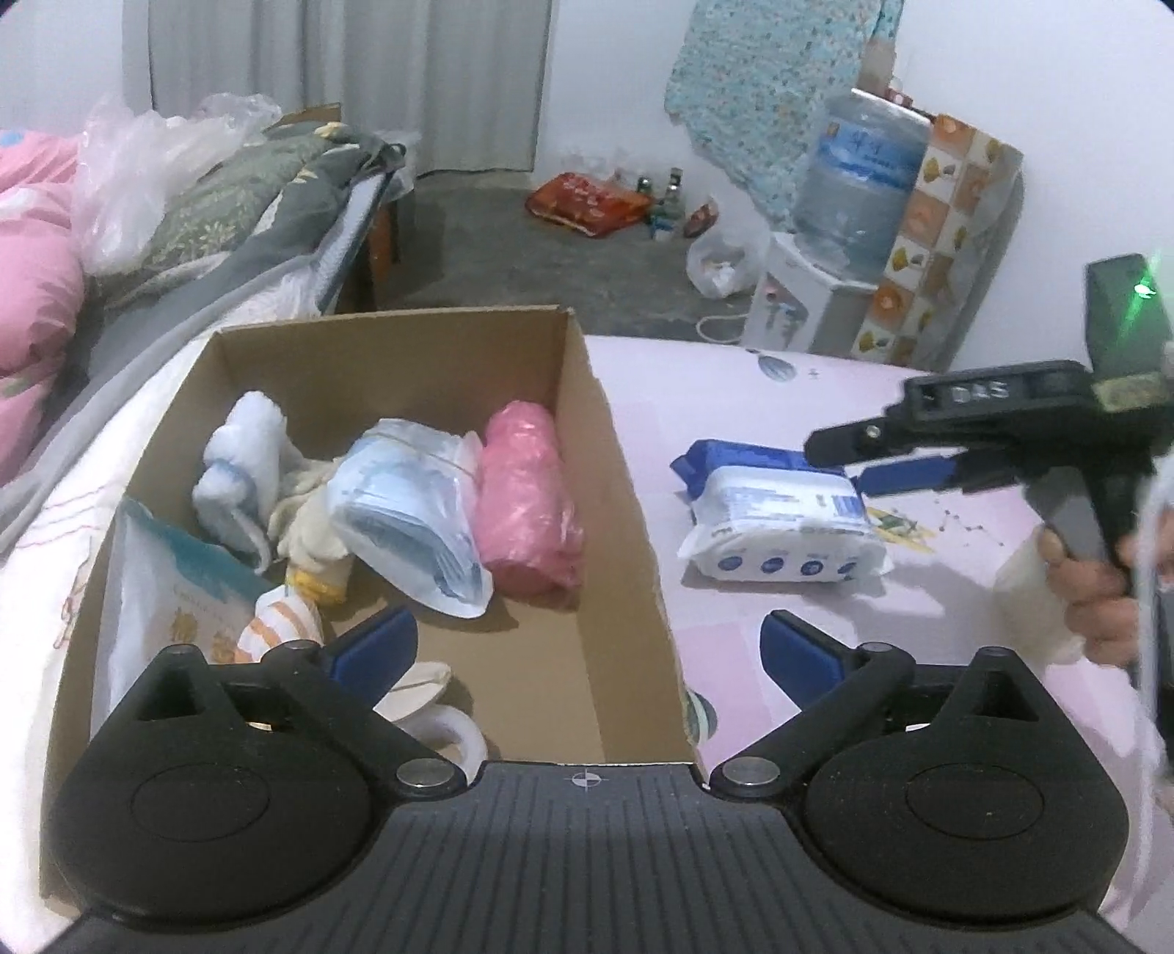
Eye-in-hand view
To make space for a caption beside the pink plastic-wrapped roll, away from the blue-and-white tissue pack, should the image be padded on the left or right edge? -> Left.
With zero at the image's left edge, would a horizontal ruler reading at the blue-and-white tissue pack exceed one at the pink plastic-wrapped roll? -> Yes.
